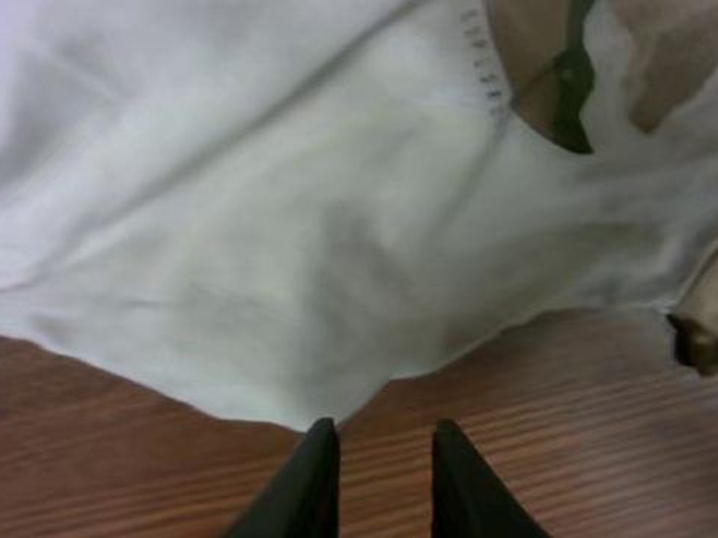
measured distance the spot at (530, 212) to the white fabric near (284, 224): 0.08 metres
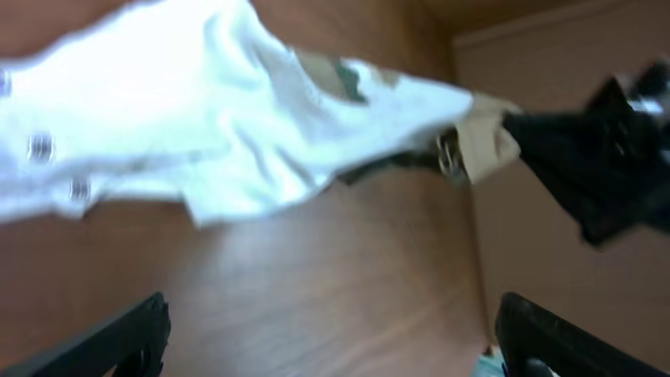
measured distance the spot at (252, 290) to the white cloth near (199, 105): 0.14 metres
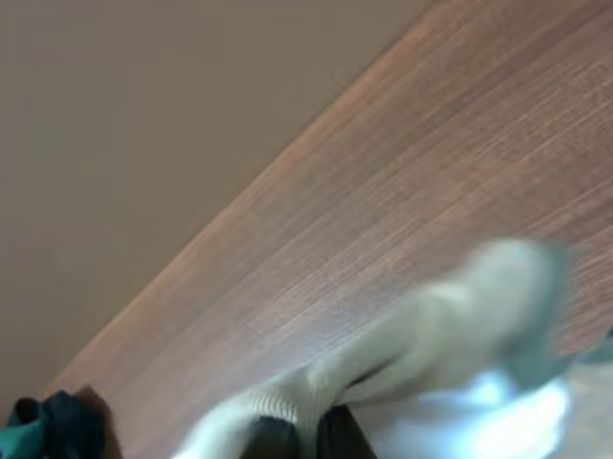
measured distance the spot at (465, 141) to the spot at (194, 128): 0.23 metres
